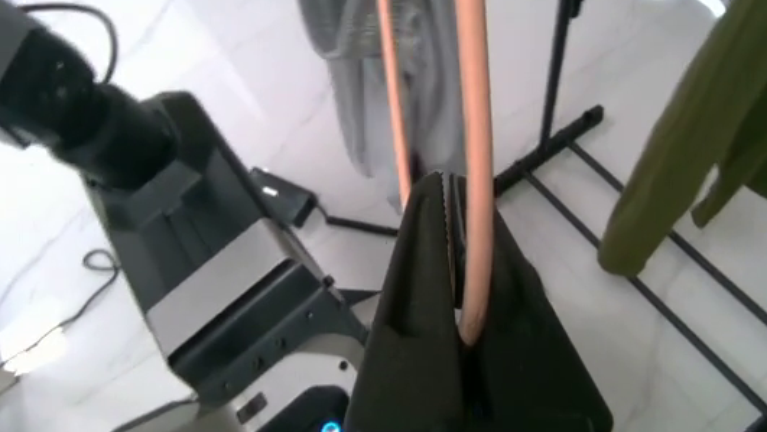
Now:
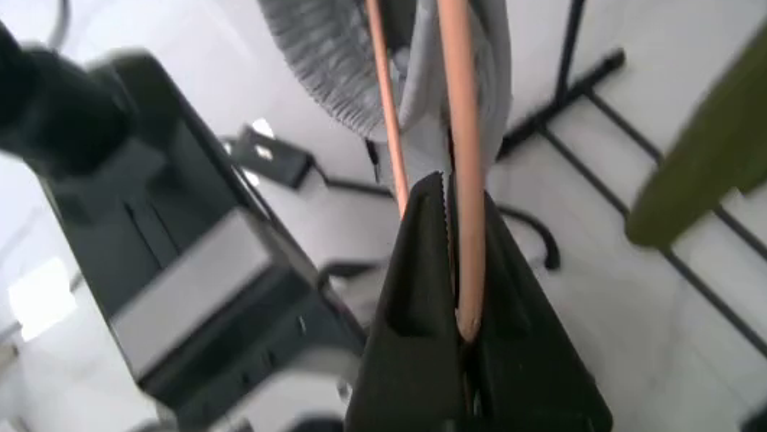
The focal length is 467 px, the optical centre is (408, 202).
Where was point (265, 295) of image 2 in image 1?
[280, 289]
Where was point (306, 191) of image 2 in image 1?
[308, 227]
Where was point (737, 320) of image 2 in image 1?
[711, 354]
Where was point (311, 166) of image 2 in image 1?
[313, 206]
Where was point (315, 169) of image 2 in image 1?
[317, 208]
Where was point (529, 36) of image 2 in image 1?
[516, 91]
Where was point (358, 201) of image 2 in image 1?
[356, 238]
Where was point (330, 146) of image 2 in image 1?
[332, 185]
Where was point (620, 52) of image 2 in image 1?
[599, 108]
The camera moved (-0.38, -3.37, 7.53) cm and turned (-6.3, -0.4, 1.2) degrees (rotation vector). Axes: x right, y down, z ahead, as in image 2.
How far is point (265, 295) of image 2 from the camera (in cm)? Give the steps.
In image 1: (280, 289)
Lens distortion: small
With the camera's turn undone = (280, 289) rotated by (6.3, 0.4, -1.2) degrees = (287, 239)
Shift in y = 239 - 295 = -56 px
Pixels from centre = 239 - 202 = 37 px
Depth = (focal length * move down - pixels from centre * move ahead) / shift = (467 * (-3.37) - 37 * 7.53) / (-56) = (-1573.79 - 278.61) / (-56) = -1852.4 / (-56) = 33.1 cm
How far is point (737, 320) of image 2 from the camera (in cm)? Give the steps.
In image 1: (711, 354)
Lens distortion: small
With the camera's turn undone = (711, 354) rotated by (6.3, 0.4, -1.2) degrees = (710, 293)
Shift in x = 710 - 737 = -27 px
Pixels from centre = 710 - 408 = 302 px
Depth = (focal length * move right - pixels from centre * move ahead) / shift = (467 * (-0.38) - 302 * 7.53) / (-27) = (-177.46 - 2274.06) / (-27) = -2451.52 / (-27) = 90.8 cm
